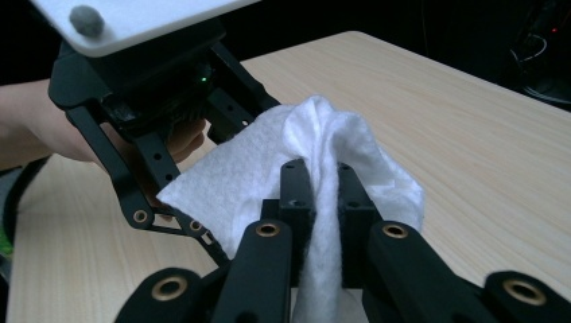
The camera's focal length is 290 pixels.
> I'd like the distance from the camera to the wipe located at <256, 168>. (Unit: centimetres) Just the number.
11.1
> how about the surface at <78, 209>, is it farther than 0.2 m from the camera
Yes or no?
Yes
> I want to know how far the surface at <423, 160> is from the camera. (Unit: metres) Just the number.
0.312
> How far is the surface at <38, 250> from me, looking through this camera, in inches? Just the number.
9.9
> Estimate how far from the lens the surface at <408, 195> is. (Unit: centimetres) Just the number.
11.0
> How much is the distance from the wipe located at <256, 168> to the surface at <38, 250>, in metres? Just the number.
0.258
